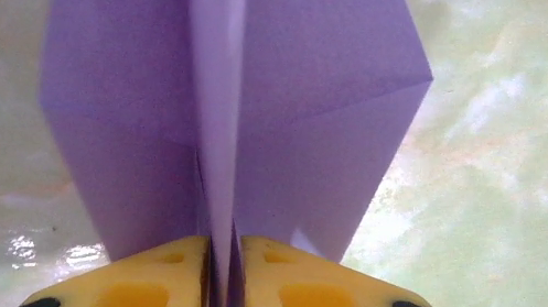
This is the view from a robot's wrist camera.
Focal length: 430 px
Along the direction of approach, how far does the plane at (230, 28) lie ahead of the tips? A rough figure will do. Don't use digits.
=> Three centimetres
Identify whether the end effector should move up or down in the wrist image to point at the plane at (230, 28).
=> Up
